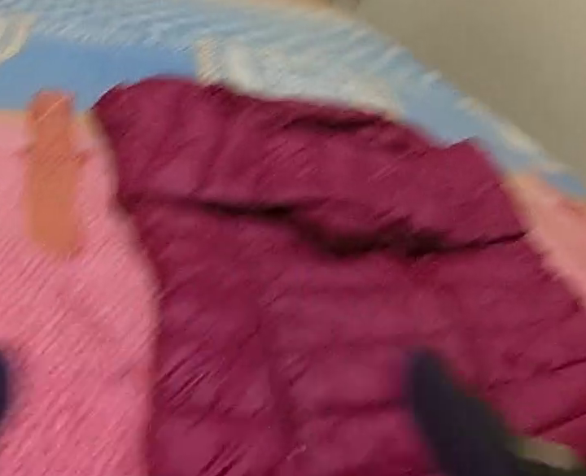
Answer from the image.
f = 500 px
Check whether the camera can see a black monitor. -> No.
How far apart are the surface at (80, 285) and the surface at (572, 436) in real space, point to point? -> 0.356 meters.
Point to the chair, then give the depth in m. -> Not in the image.
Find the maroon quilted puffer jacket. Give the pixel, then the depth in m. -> (347, 347), 0.299 meters
